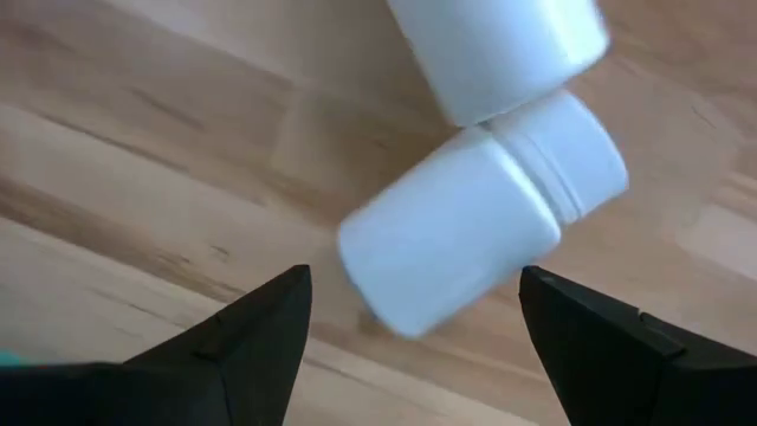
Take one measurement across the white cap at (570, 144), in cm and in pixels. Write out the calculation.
Physical span ≈ 2.1 cm
Edges: (530, 176), (599, 123)
Span in the image = √((599 − 530)² + (176 − 123)²) = 87 px
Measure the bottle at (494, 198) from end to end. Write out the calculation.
Physical span ≈ 7.2 cm
Edges: (362, 293), (600, 123)
Span in the image = √((600 − 362)² + (293 − 123)²) = 292 px
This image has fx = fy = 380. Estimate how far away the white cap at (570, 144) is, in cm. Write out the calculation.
Depth = focal length × physical span / span in the image = 380 × 2.1 / 87 = 9.2 cm
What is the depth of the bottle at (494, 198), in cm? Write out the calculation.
Depth = focal length × physical span / span in the image = 380 × 7.2 / 292 = 9.4 cm
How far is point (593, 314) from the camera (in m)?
0.075
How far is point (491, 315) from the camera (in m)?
0.144
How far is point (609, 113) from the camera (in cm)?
11.8
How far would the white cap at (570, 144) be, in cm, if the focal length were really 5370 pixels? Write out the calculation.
Depth = focal length × physical span / span in the image = 5370 × 2.1 / 87 = 129.6 cm
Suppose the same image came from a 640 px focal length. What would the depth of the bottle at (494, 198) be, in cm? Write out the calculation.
Depth = focal length × physical span / span in the image = 640 × 7.2 / 292 = 15.8 cm
